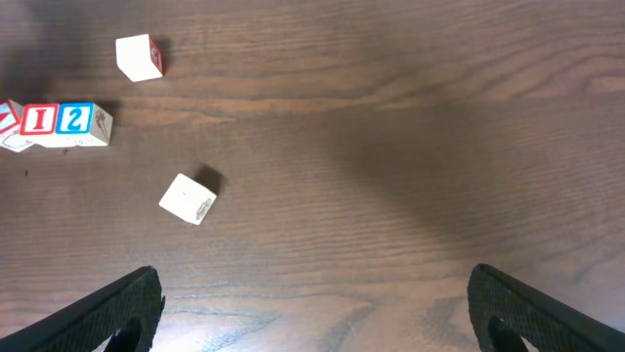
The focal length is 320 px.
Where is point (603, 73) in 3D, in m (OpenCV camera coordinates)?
(0.308, -0.106, 0.330)

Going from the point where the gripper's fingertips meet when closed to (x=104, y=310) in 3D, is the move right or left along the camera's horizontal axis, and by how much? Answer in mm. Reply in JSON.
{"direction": "left", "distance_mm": 49}

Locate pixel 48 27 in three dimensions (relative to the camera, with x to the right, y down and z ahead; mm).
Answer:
(-276, -155, 331)

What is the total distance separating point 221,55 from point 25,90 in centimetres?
19.5

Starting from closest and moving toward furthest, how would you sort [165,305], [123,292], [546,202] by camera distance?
[123,292]
[165,305]
[546,202]

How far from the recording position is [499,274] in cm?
8.2

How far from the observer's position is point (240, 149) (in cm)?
30.1

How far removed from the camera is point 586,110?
12.55 inches

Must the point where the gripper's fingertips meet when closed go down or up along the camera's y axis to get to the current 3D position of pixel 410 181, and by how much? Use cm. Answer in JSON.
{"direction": "up", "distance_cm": 2.9}

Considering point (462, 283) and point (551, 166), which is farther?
point (551, 166)

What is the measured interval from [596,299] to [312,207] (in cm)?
25.8

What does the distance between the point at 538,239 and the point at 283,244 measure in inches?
9.07

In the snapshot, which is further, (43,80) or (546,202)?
(43,80)

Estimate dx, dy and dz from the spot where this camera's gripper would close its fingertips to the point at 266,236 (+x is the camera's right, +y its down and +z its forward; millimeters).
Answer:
(-38, 19, 186)

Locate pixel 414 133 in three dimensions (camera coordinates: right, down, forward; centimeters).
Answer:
(10.2, -4.0, 30.8)

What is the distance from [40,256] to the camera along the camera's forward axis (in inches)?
10.72

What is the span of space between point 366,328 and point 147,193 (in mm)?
226

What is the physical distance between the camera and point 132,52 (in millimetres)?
291

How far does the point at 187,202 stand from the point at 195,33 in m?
0.188

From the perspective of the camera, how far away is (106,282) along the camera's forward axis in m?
0.268

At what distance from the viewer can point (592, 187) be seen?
29.8cm

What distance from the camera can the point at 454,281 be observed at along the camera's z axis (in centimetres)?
27.4

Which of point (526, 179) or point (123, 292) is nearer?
point (123, 292)

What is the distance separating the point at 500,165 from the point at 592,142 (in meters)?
0.099

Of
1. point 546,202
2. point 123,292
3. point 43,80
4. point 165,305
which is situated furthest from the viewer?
point 43,80

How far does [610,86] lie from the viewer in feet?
1.070

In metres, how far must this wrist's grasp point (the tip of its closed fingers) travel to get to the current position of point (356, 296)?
0.192
